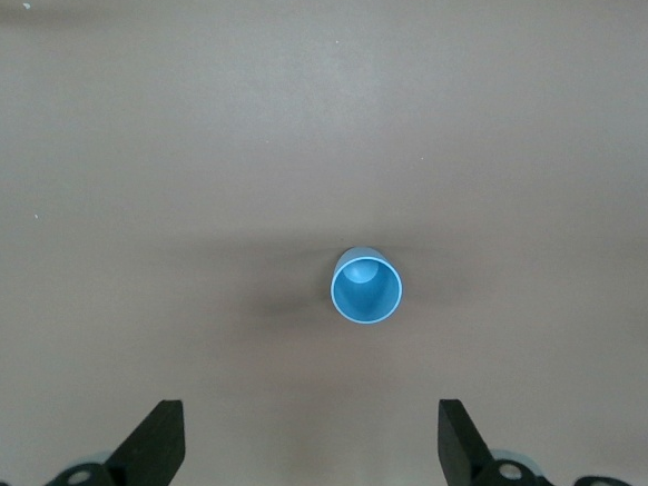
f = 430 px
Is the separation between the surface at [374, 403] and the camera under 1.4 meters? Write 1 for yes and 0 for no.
1
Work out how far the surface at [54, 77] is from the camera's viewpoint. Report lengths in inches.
20 inches
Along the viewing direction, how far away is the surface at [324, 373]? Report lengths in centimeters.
62 centimeters
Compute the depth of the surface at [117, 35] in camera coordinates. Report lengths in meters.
0.50 meters
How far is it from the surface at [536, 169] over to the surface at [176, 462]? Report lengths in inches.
21 inches
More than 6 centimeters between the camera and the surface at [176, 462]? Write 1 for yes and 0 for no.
1
